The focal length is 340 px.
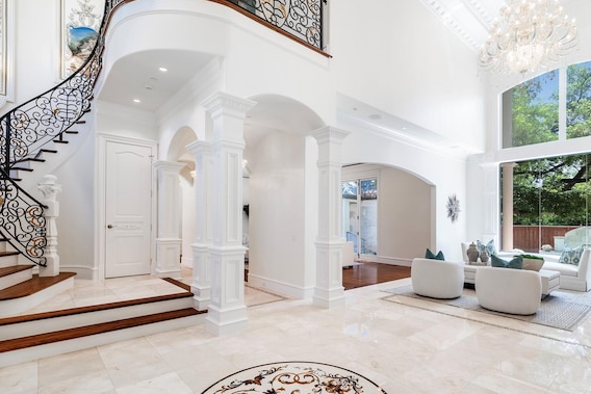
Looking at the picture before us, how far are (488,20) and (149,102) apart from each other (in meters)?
8.29

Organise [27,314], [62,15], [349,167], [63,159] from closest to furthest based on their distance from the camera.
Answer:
[27,314] → [63,159] → [62,15] → [349,167]

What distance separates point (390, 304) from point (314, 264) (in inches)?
55.7

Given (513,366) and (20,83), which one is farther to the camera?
(20,83)

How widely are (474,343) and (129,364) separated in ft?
11.5

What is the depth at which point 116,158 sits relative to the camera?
6.21 m

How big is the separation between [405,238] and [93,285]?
26.4 ft

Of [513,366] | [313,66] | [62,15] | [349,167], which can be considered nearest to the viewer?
[513,366]

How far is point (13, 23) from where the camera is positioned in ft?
22.1

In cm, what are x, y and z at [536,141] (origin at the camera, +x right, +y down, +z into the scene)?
(651, -149, 891)

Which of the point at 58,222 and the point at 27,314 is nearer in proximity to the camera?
the point at 27,314

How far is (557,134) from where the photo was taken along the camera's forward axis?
8.49 m

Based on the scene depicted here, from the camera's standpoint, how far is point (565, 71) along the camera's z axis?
27.9 ft

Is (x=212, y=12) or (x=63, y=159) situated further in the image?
(x=63, y=159)

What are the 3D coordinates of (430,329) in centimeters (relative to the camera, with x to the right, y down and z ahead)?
(165, 162, 408)

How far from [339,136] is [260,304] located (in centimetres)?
291

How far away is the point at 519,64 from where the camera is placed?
19.1ft

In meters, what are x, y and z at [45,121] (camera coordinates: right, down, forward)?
(-4.61, -1.40, 6.50)

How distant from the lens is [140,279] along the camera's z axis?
5.98m

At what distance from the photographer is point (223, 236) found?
4.05 m

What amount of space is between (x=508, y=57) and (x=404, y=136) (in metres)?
2.63

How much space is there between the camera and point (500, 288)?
4677 mm

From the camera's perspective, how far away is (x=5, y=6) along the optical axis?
6698 millimetres
